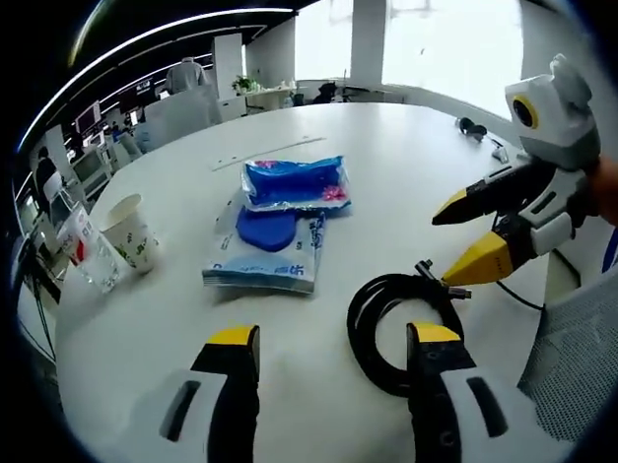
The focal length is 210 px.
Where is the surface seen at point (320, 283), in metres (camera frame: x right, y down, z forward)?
(0.011, 0.048, 0.191)

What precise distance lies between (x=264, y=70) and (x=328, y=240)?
19.380 feet

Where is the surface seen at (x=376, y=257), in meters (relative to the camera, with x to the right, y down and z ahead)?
(0.070, 0.027, 0.209)

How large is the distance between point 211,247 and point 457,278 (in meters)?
0.230

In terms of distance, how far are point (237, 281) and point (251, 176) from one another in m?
0.142

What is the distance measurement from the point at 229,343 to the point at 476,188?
223 mm

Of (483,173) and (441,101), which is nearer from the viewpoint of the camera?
(483,173)

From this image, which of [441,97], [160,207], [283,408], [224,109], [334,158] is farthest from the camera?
[224,109]

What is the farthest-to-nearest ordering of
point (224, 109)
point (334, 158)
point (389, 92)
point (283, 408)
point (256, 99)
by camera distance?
point (256, 99)
point (224, 109)
point (389, 92)
point (334, 158)
point (283, 408)

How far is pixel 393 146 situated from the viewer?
1.537 ft

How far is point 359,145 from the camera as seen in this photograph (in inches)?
18.32

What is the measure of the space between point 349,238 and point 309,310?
0.317 ft

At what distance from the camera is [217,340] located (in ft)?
0.275

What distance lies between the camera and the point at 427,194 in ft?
0.980

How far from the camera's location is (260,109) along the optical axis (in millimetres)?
4122

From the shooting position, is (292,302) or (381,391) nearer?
(381,391)

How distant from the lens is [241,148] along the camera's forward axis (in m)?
0.489

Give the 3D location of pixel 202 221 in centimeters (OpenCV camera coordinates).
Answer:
(-15.3, -1.6, 27.2)

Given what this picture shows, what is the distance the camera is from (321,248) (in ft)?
0.730

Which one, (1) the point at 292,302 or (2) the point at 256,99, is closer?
(1) the point at 292,302

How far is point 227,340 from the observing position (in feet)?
0.279

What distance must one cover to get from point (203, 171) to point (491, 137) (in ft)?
4.977

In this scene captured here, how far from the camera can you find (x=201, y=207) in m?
0.300
